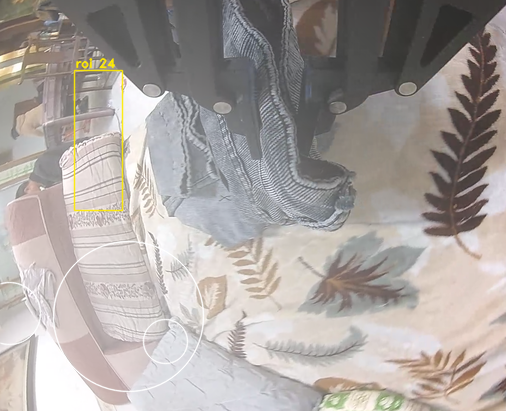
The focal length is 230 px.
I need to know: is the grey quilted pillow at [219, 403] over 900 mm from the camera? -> No.
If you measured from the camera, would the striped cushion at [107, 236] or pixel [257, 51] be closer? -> Pixel [257, 51].
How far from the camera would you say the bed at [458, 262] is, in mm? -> 146 mm.
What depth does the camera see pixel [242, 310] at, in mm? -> 411 mm.
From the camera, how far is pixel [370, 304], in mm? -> 225 mm.
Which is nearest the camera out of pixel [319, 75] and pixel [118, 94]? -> Pixel [319, 75].
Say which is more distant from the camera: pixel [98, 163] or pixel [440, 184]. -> Pixel [98, 163].
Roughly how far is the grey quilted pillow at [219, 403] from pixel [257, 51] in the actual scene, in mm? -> 579 mm.
